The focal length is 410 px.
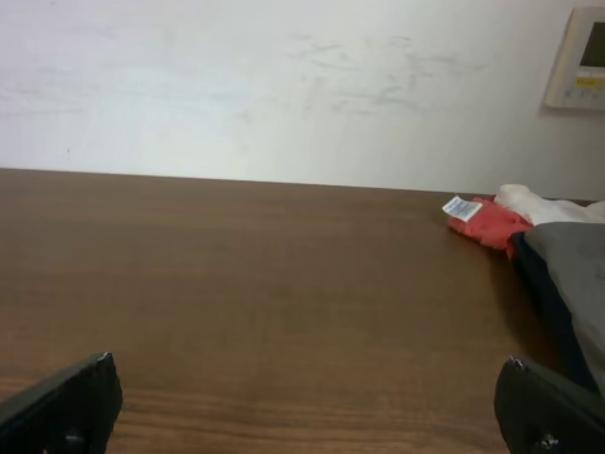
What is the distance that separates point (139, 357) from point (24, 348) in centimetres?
9.2

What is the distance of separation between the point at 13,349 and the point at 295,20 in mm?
471

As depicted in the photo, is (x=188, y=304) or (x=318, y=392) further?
(x=188, y=304)

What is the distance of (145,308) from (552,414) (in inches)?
14.10

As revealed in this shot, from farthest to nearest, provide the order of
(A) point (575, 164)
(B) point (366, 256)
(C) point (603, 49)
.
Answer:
(A) point (575, 164) > (C) point (603, 49) > (B) point (366, 256)

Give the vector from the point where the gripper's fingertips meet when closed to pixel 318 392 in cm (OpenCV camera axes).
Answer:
(1.1, 8.9, 20.9)

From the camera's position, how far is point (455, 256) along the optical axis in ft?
1.57

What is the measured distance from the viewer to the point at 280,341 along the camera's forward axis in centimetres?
34.7

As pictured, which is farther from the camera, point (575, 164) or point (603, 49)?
point (575, 164)

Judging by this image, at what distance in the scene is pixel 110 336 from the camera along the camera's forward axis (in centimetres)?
34.4

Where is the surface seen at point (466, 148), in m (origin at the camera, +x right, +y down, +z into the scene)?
(0.247, -0.118, 0.608)

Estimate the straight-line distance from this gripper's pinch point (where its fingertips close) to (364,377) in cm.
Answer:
24.2

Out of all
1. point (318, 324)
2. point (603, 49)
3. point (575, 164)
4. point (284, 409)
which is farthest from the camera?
point (575, 164)

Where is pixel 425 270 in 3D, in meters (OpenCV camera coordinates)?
(0.136, 0.048, 0.451)

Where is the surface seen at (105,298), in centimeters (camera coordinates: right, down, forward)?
(-18.5, 6.7, 38.5)

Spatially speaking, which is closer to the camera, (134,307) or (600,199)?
(134,307)

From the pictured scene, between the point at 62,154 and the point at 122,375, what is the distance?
0.44 m

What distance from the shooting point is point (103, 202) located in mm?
550

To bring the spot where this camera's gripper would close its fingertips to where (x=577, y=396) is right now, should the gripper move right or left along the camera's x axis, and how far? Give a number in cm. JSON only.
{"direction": "right", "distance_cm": 4.7}

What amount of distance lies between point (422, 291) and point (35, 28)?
1.910 ft

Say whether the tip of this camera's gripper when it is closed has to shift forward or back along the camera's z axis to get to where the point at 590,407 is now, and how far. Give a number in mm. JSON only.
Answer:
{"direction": "back", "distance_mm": 29}

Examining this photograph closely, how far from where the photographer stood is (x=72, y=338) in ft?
1.11

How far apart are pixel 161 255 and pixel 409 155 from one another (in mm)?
381

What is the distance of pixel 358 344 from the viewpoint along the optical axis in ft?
1.14

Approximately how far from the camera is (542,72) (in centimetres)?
55.4

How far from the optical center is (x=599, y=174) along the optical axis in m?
0.63

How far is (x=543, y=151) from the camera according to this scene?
610 millimetres
